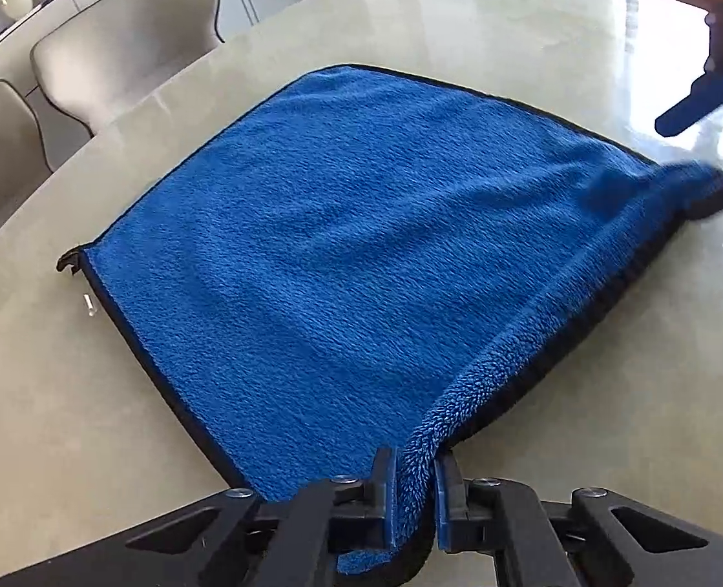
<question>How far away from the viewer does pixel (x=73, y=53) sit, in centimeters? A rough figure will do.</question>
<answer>81 cm</answer>
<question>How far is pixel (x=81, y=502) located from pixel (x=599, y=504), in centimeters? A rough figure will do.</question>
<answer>28 cm</answer>
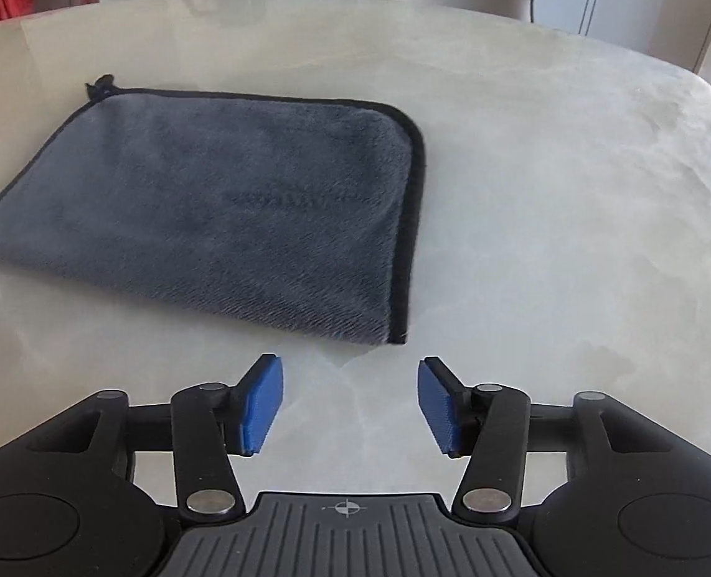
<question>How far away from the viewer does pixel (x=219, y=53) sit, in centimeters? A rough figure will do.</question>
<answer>38 cm</answer>
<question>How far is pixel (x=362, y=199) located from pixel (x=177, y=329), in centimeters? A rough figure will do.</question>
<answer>12 cm</answer>
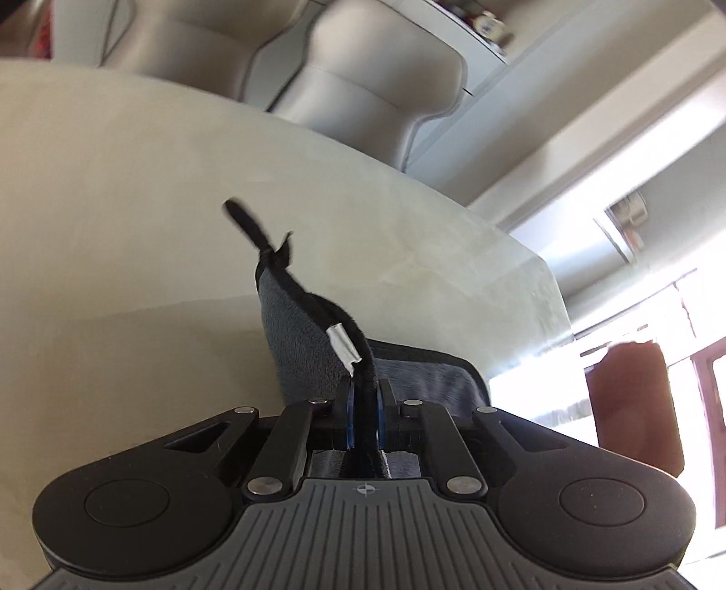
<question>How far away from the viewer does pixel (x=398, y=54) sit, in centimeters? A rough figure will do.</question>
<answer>73 cm</answer>
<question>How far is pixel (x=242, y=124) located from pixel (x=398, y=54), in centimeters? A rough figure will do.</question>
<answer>69 cm</answer>
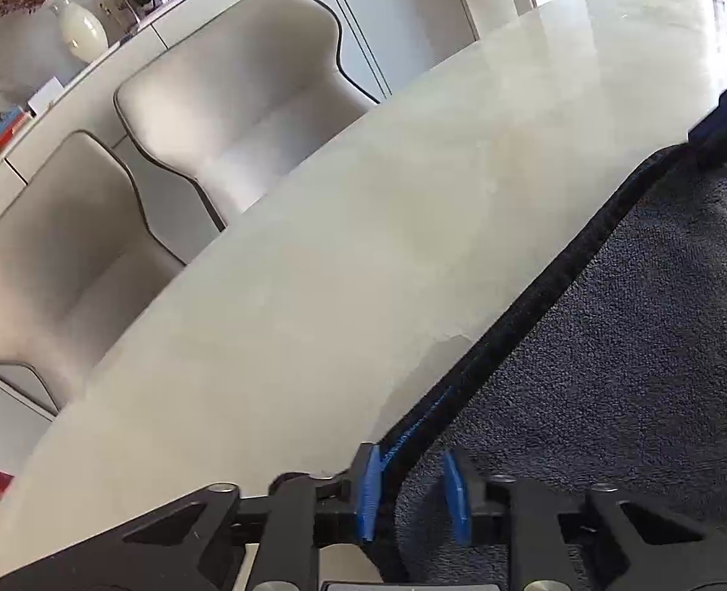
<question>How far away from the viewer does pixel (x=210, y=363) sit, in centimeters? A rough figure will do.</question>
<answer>30 cm</answer>
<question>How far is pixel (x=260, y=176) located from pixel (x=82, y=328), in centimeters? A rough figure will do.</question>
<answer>46 cm</answer>
